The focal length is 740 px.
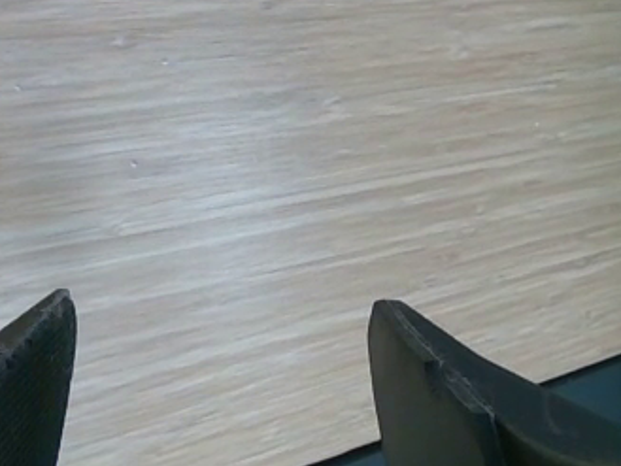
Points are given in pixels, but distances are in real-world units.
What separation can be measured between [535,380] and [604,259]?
3.23 inches

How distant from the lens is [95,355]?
0.973 feet

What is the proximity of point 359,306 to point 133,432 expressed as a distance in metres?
0.121

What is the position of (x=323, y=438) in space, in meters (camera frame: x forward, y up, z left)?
(0.362, -0.099, -0.006)

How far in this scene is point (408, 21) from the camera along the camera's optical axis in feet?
1.146

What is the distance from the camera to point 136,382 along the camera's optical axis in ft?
1.010

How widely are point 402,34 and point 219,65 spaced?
9.5cm

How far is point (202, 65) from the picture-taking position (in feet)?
0.987

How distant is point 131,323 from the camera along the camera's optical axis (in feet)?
0.991

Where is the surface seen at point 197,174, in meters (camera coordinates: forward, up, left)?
(0.307, 0.024, 0.048)

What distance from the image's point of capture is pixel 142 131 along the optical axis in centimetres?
29.2

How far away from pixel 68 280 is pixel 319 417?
0.466 ft

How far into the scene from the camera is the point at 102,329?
29.6 centimetres

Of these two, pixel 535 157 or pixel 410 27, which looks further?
pixel 535 157

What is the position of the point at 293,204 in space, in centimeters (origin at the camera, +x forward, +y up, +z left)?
(33.4, 1.3, 0.8)

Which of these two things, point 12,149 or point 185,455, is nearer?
point 12,149

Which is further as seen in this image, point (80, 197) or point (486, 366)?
point (80, 197)

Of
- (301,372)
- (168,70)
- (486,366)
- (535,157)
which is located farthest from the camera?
(535,157)

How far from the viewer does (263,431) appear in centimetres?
34.4

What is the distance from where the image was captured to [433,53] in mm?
360

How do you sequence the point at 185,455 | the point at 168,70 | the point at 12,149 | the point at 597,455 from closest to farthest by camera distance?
1. the point at 597,455
2. the point at 12,149
3. the point at 168,70
4. the point at 185,455

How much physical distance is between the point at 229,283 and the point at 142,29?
0.371ft

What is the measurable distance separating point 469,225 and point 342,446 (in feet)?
0.421
